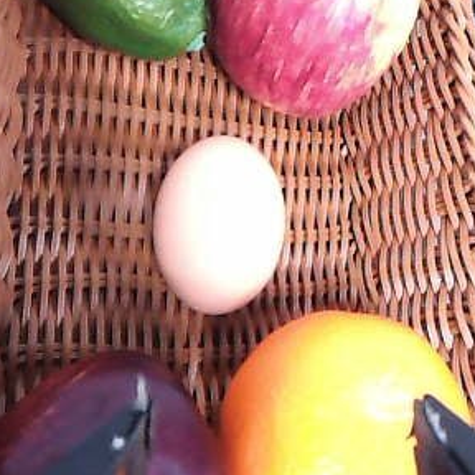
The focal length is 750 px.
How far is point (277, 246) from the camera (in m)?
0.250
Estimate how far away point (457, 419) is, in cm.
11.6
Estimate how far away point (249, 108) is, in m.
0.302
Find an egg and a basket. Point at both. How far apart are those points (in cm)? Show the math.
Egg: pixel (221, 203), depth ≈ 23.9 cm
Basket: pixel (30, 141), depth ≈ 26.1 cm
Gap in the image plane ≈ 7.2 cm
Depth gap = 26.1 - 23.9 = 2.2 cm
Distance = sqrt(gap in the image plane^2 + depth gap^2) = sqrt(7.2^2 + 2.2^2) = 7.5 cm
